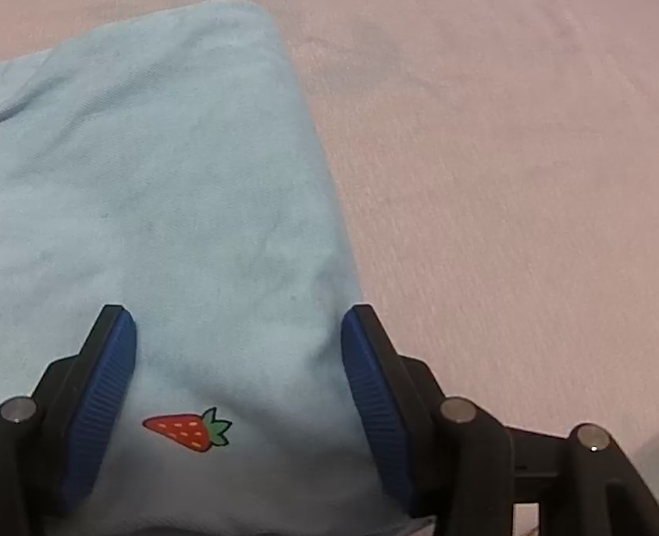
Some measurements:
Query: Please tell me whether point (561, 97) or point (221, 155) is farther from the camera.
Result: point (561, 97)
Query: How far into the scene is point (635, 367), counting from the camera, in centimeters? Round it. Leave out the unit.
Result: 14
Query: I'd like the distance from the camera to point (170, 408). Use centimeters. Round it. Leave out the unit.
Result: 10
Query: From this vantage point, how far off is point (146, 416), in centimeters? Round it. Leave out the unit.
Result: 10
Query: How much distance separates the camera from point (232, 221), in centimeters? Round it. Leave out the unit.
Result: 13
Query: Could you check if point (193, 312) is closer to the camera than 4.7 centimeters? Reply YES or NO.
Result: NO
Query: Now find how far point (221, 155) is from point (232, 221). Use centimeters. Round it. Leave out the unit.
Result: 2
